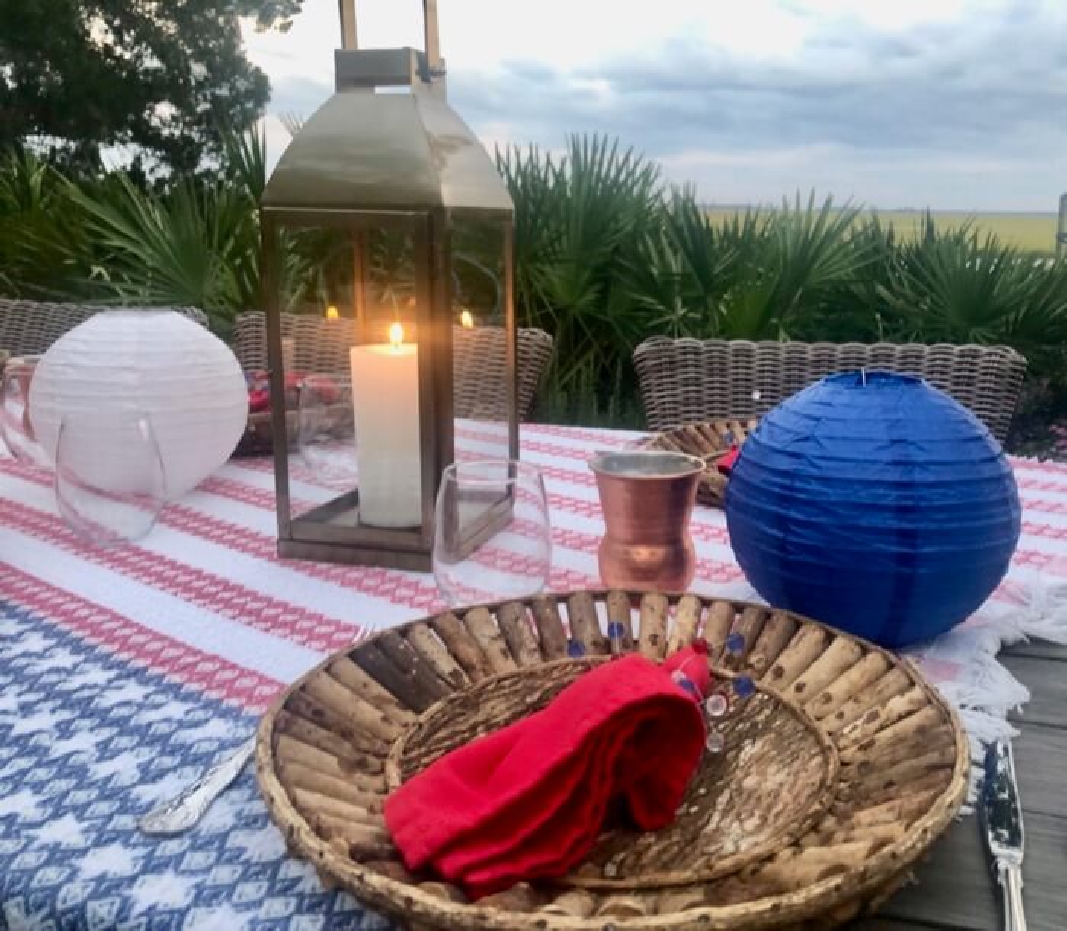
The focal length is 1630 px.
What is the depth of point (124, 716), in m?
1.050
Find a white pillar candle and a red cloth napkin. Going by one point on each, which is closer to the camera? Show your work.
White pillar candle: pixel (387, 431), depth ≈ 130.2 cm
Red cloth napkin: pixel (558, 777), depth ≈ 88.1 cm
Depths: 88.1 < 130.2
Closer to the camera: red cloth napkin
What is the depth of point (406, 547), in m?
1.294
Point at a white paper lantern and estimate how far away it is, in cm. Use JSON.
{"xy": [148, 387], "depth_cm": 143.1}
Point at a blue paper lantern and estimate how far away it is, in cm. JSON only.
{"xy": [872, 506], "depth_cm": 110.0}
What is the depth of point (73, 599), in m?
1.245
